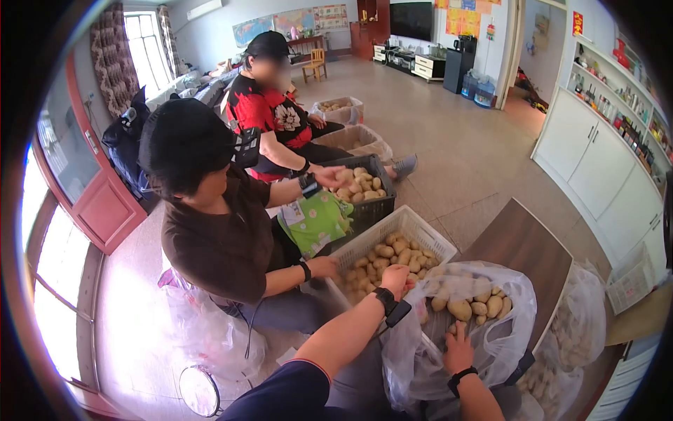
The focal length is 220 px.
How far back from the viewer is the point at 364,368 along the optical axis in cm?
44.9

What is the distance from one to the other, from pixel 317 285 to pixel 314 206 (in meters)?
0.44

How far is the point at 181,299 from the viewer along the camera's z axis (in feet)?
2.13

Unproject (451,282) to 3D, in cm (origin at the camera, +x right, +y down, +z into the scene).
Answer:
(34.8, 21.6, 68.1)

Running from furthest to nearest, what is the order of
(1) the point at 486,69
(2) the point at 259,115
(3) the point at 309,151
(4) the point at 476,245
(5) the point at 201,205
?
(1) the point at 486,69, (3) the point at 309,151, (4) the point at 476,245, (2) the point at 259,115, (5) the point at 201,205

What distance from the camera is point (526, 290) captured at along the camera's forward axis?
52.0 cm

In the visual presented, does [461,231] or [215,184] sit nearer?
[215,184]

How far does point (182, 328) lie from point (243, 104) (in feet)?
3.23

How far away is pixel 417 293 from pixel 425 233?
0.33m

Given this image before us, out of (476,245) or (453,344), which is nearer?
(453,344)

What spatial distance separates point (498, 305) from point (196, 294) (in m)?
1.21

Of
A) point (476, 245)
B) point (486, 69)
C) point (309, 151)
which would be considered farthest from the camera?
point (486, 69)

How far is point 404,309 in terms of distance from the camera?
479mm

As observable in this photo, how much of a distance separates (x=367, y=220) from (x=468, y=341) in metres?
0.69

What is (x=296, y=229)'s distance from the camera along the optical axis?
31.05 inches

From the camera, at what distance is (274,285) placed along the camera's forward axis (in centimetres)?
55.9

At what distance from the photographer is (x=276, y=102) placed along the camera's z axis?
874 mm

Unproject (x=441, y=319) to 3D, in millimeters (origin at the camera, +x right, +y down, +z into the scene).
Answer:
(308, 340, 645)

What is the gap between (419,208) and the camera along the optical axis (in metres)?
1.30

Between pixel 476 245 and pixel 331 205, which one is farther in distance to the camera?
pixel 476 245

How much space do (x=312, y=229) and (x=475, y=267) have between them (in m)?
0.64

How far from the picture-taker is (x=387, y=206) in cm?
101.8

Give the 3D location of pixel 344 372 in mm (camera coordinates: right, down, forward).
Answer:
(-19, 359, 419)
